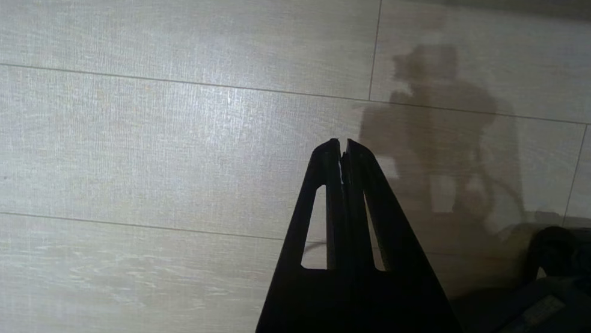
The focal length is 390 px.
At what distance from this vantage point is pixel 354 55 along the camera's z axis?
483 millimetres

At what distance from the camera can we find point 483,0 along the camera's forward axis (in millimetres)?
466

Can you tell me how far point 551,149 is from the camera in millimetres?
497

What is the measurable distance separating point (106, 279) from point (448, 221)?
479mm

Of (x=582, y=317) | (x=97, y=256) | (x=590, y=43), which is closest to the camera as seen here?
(x=582, y=317)

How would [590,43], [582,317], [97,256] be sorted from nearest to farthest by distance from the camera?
1. [582,317]
2. [590,43]
3. [97,256]

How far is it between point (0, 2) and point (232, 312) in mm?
492

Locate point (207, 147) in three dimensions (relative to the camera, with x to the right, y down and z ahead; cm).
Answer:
(-11.3, -2.5, 50.9)

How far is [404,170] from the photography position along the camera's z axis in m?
0.509

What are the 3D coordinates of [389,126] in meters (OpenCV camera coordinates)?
(0.122, -0.052, 0.499)

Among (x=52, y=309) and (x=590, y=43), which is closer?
(x=590, y=43)

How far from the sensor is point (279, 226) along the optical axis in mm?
526

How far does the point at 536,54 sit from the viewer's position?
0.476 m

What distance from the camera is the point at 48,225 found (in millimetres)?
538

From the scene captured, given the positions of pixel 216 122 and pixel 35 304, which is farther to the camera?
pixel 35 304

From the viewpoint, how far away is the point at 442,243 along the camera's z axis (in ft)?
1.728

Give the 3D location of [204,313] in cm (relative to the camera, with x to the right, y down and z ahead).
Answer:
(-12.9, 20.8, 55.5)

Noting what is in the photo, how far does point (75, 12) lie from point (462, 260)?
1.938ft

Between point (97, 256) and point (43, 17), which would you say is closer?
point (43, 17)

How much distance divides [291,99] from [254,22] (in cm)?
10.2

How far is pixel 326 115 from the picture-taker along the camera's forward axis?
49.8 centimetres

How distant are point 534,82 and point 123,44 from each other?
515 mm

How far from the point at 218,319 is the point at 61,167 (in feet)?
0.969
